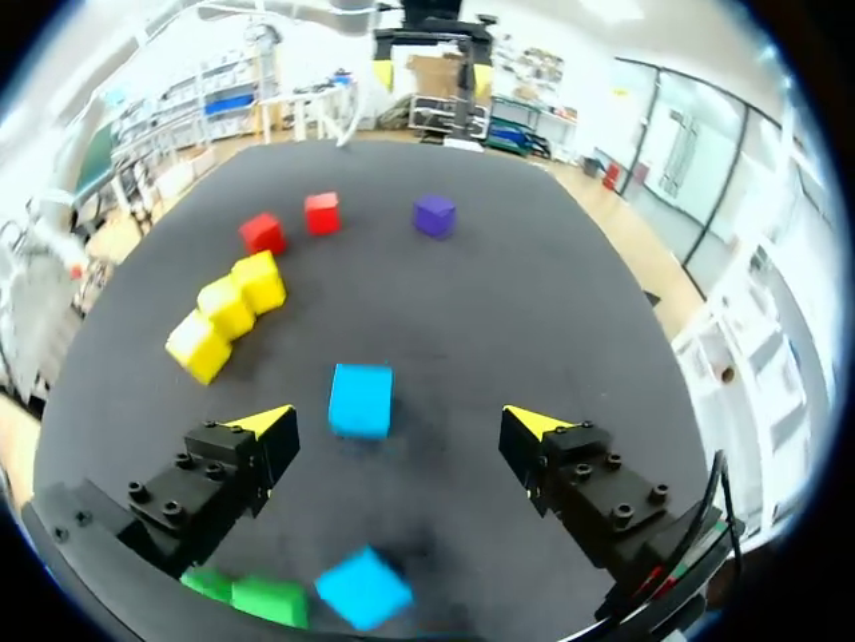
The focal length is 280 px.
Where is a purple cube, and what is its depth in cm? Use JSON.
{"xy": [434, 220], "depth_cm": 26.8}
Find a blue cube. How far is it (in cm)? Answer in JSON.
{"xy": [361, 400], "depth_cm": 13.4}
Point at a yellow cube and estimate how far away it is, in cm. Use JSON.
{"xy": [194, 341], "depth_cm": 13.9}
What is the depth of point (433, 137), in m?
3.050
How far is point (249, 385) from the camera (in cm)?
15.9
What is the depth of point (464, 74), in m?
1.680
